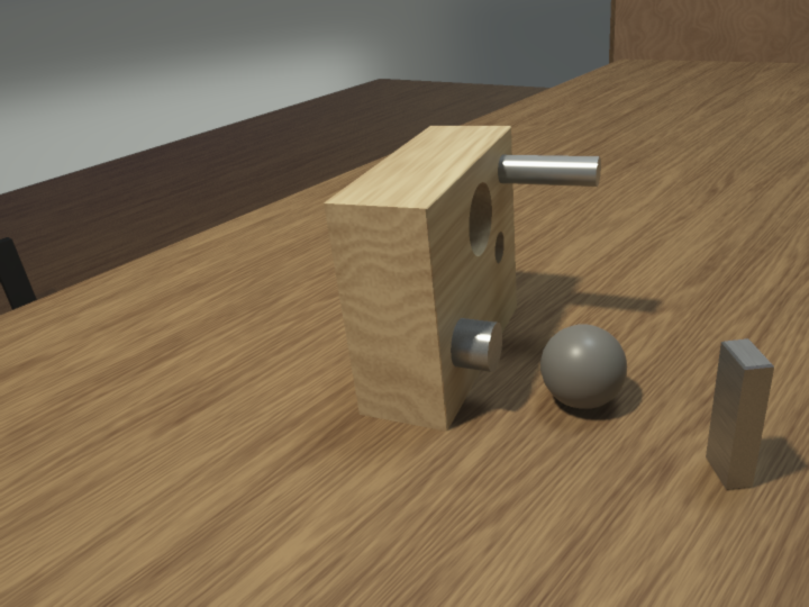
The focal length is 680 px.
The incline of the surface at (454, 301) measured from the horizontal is 90°.
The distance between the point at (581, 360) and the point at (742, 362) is 72 mm.
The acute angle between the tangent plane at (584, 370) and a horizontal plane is 61°.
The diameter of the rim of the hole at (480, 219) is 36 mm.
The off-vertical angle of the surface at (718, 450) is 0°.
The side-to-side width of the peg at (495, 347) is 23 mm.
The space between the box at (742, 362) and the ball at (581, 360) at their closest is 43 mm.
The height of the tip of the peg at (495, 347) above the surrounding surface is 18 mm.
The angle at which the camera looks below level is 28°.
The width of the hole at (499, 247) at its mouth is 17 mm.
